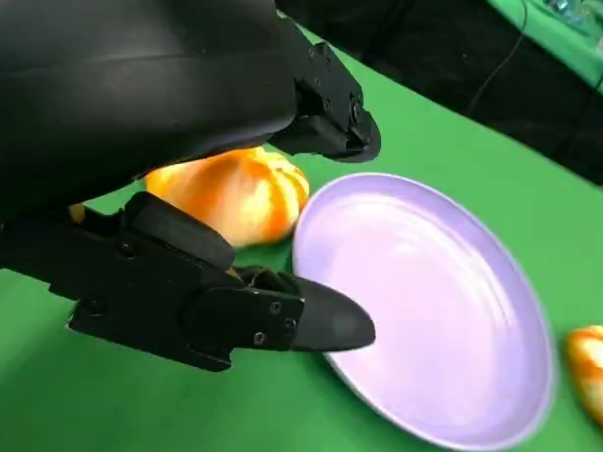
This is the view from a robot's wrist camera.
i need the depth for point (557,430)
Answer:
262 millimeters
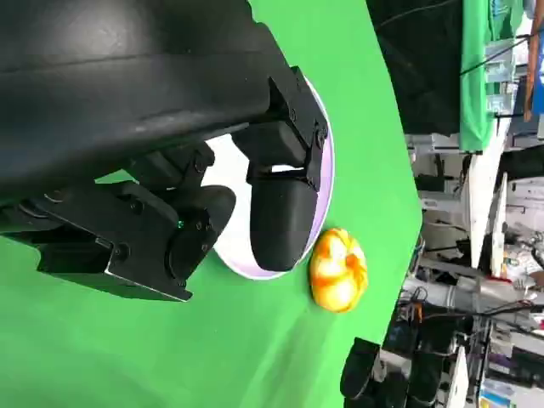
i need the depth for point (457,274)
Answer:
3035 millimeters
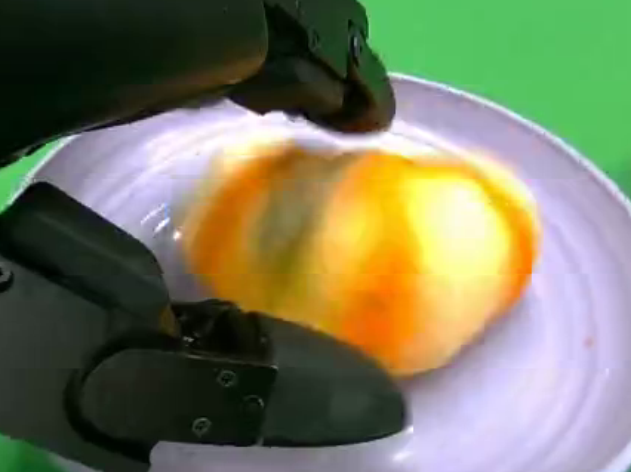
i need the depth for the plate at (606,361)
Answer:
164 millimeters
